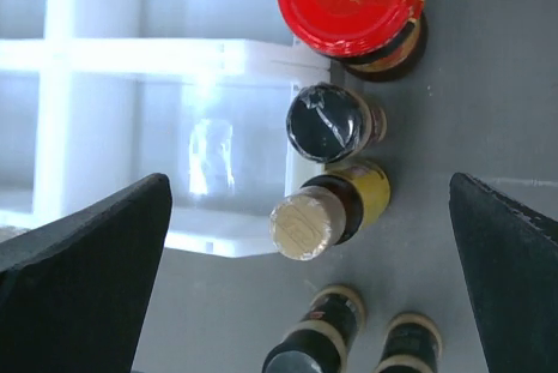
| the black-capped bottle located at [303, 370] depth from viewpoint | 23.9 centimeters |
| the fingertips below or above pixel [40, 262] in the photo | above |
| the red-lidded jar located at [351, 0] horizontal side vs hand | right |
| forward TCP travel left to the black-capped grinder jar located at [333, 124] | 7.1 centimeters |
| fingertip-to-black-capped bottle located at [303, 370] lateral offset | 0.5 centimeters to the left |
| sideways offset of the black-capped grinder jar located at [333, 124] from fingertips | 1.0 centimeters to the right |
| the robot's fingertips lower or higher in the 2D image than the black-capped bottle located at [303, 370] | higher |
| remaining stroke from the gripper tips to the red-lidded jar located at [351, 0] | 9.4 centimeters |
